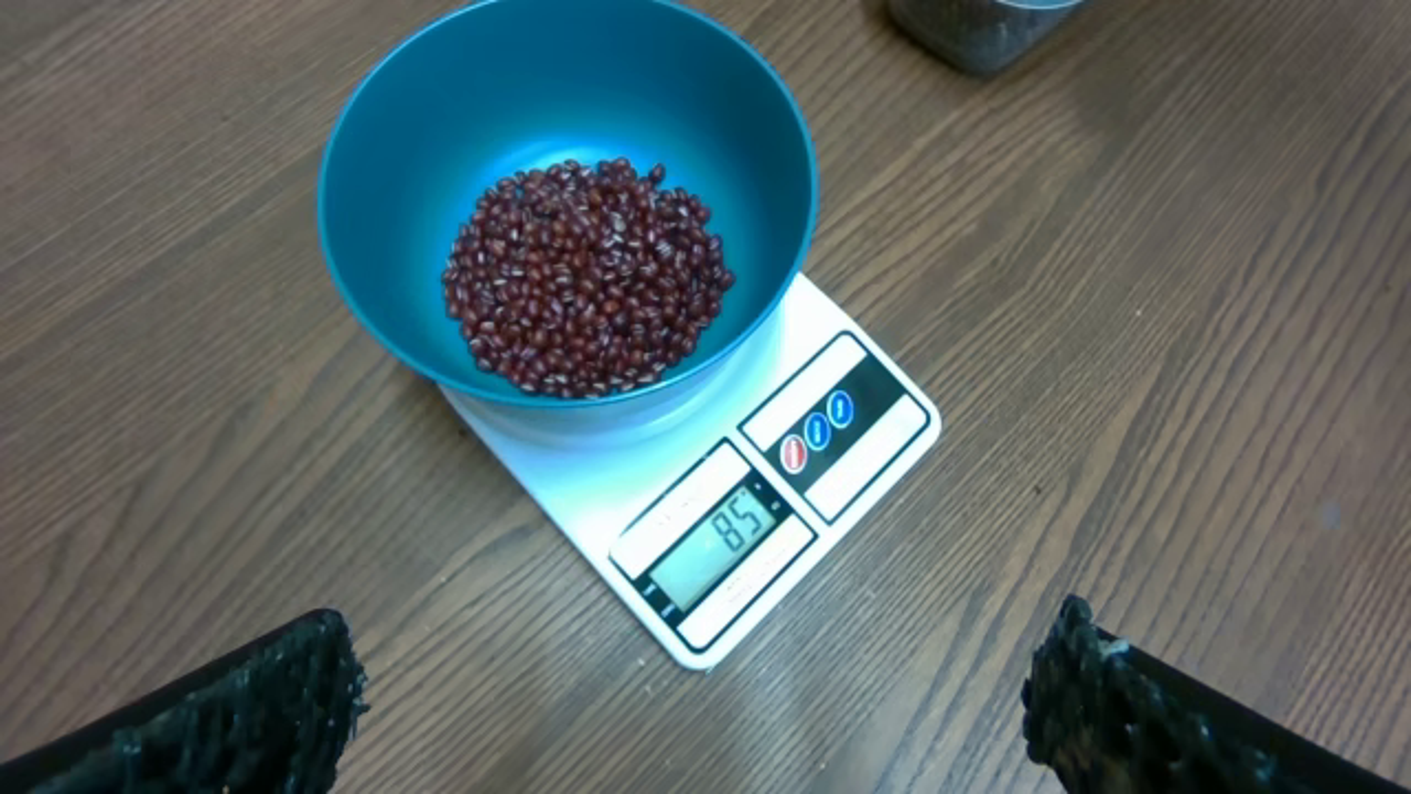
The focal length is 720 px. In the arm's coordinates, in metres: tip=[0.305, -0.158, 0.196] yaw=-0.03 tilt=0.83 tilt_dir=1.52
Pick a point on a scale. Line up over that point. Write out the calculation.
Scale: pixel (708, 481)
Going straight down, the gripper lands at: (687, 668)
Offset right in the picture ≈ 0.007 m
Offset up in the picture ≈ 0.071 m
Picture right, in the arm's axes = (cos(yaw), sin(yaw)) = (cos(-0.03), sin(-0.03)) = (1.000, -0.030)
Picture up, in the arm's axes = (-sin(yaw), cos(yaw)) = (0.030, 1.000)
Move = offset right × picture right + offset up × picture up = 0.007 × (1.000, -0.030) + 0.071 × (0.030, 1.000) = (0.009, 0.071) m
Goal = tip + move = (0.305, -0.158) + (0.009, 0.071) = (0.314, -0.087) m
Distance to move = √(0.009² + 0.071²) = 0.072 m
Already lined up (within 0.02 m)? 0.072 ≥ 0.02, so no
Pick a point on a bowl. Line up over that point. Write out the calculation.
Bowl: pixel (532, 84)
Going straight down, the gripper lands at: (687, 668)
Offset right in the picture ≈ -0.069 m
Offset up in the picture ≈ 0.219 m
Picture right, in the arm's axes = (cos(yaw), sin(yaw)) = (cos(-0.03), sin(-0.03)) = (1.000, -0.030)
Picture up, in the arm's axes = (-sin(yaw), cos(yaw)) = (0.030, 1.000)
Move = offset right × picture right + offset up × picture up = -0.069 × (1.000, -0.030) + 0.219 × (0.030, 1.000) = (-0.062, 0.221) m
Goal = tip + move = (0.305, -0.158) + (-0.062, 0.221) = (0.243, 0.063) m
Distance to move = √((-0.062)² + 0.221²) = 0.230 m
Already lined up (within 0.02 m)? 0.230 ≥ 0.02, so no
